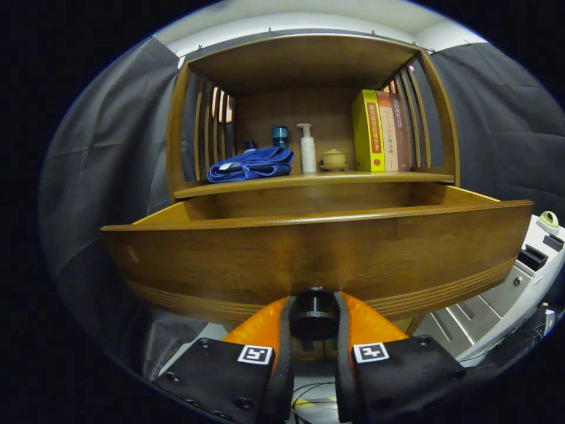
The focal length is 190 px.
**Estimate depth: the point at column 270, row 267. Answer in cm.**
14 centimeters

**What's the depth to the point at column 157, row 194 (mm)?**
960 millimeters

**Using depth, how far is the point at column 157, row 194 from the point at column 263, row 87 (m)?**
0.85 meters

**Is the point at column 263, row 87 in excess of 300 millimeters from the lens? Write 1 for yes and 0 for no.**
1

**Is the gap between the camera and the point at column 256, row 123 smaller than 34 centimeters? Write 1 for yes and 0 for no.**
0

